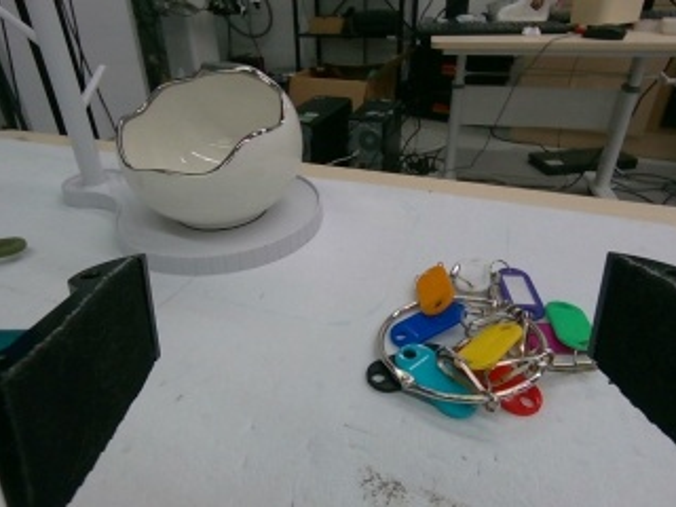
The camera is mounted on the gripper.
The surface at [514, 256] and the surface at [216, 153]: how much farther off is the second one?
=> From the viewpoint, the surface at [216, 153] is farther than the surface at [514, 256] by approximately 5.4 centimeters.
ok so the surface at [203, 212] and the surface at [470, 134], which one is further away from the camera in this shot
=> Comparing the surface at [470, 134] and the surface at [203, 212], the more distant object is the surface at [470, 134].
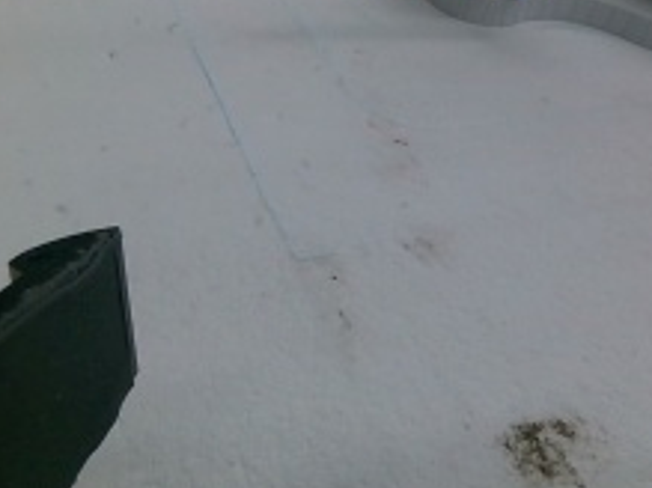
ok so the surface at [528, 352] and the surface at [16, 117], which one is further away from the camera in this shot
=> Comparing the surface at [16, 117] and the surface at [528, 352], the more distant object is the surface at [16, 117].
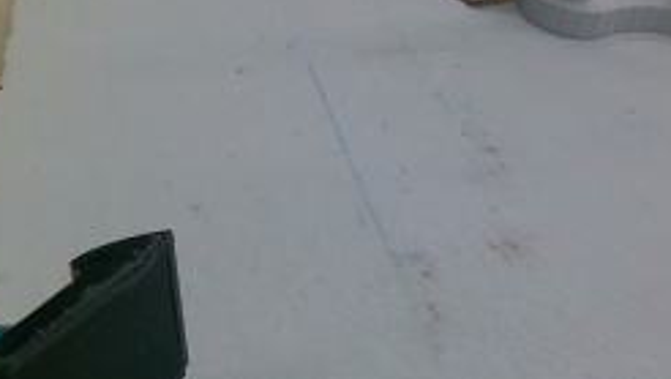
ok so the surface at [140, 66] and the surface at [653, 39], which one is further away from the camera in this shot
=> Comparing the surface at [653, 39] and the surface at [140, 66], the more distant object is the surface at [653, 39].
